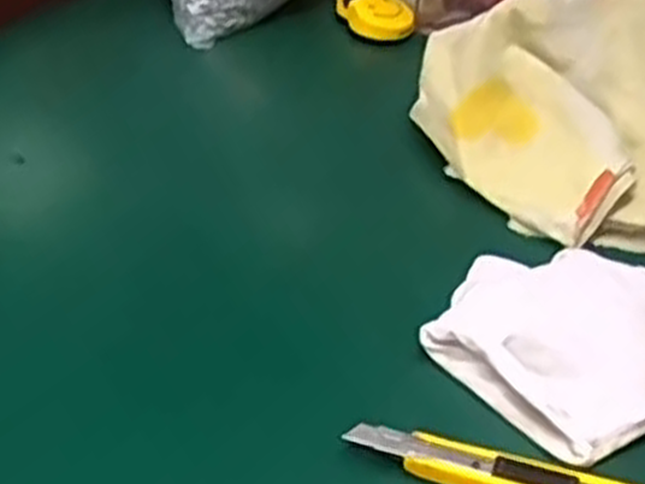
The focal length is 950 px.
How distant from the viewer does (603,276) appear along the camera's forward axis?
0.416 meters

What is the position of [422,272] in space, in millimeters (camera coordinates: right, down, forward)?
(55, 17, 523)

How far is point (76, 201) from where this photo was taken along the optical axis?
781 mm

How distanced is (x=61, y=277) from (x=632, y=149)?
459 millimetres

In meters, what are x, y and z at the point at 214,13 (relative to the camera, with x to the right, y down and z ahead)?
(-0.071, -0.149, 0.627)

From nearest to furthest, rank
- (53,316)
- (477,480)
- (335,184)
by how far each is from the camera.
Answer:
1. (477,480)
2. (335,184)
3. (53,316)

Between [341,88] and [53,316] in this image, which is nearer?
[341,88]

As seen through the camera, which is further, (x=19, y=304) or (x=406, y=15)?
(x=19, y=304)

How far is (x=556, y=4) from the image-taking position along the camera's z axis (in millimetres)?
533

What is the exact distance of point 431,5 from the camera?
0.666 meters

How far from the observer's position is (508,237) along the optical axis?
47.6 cm

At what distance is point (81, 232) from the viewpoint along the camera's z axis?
0.787m

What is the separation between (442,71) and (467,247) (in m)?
0.104

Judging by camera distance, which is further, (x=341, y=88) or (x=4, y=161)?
(x=4, y=161)

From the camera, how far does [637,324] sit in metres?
0.400

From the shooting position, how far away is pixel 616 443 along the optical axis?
1.174 ft

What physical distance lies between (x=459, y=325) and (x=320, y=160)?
256 mm

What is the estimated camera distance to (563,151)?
19.17 inches

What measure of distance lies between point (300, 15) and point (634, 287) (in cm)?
36.8

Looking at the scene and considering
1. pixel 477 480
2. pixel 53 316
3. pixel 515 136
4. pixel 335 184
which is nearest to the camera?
pixel 477 480

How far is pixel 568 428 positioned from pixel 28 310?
1.637ft

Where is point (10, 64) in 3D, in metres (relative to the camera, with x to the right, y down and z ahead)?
(-0.247, -0.141, 0.750)

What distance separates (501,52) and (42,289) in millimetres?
409
